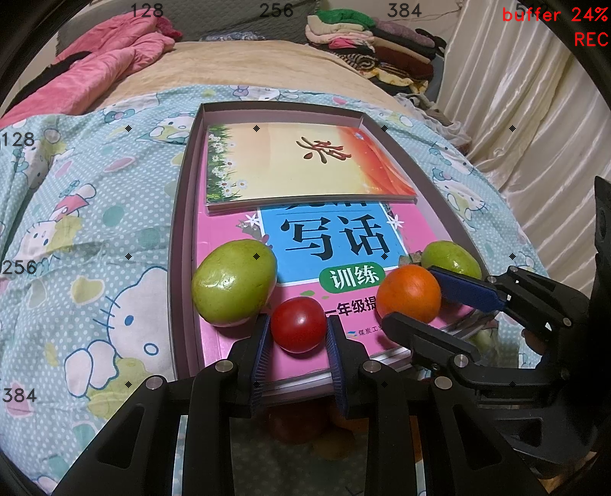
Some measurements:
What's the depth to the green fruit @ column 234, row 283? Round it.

Looking through the camera, the green fruit @ column 234, row 283 is about 0.10 metres away.

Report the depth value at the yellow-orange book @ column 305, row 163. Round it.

The distance from the camera to the yellow-orange book @ column 305, row 163 is 0.21 metres.

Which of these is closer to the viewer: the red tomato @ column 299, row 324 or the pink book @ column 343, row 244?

From the camera's viewpoint, the closer of the red tomato @ column 299, row 324 and the pink book @ column 343, row 244 is the red tomato.

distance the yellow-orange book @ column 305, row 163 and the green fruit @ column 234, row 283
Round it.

The green fruit @ column 234, row 283 lies at a distance from the yellow-orange book @ column 305, row 163 of about 0.15 metres.

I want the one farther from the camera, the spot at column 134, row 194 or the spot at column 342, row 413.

Looking at the spot at column 134, row 194 and the spot at column 342, row 413, the one further back is the spot at column 134, row 194.

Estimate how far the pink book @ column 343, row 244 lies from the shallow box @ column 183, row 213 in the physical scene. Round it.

The actual distance between the shallow box @ column 183, row 213 and the pink book @ column 343, row 244 is close to 0.12 metres.

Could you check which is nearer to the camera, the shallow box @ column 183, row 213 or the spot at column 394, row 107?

Of the shallow box @ column 183, row 213 and the spot at column 394, row 107, nearest the camera position is the shallow box @ column 183, row 213.

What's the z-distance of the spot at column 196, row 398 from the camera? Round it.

The image puts the spot at column 196, row 398 at a depth of 0.06 metres.

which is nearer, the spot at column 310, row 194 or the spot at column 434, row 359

Out of the spot at column 310, row 194 and the spot at column 434, row 359, closest to the camera is the spot at column 434, row 359.

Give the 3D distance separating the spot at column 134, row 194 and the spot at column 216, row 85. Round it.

As the crow flies, the spot at column 134, row 194 to the spot at column 216, row 85 is 0.27 metres.

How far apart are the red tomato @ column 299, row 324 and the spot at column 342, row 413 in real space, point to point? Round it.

Going straight from the red tomato @ column 299, row 324 to the spot at column 342, row 413 covers 0.05 metres.

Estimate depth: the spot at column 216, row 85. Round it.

The image puts the spot at column 216, row 85 at a depth of 0.29 metres.

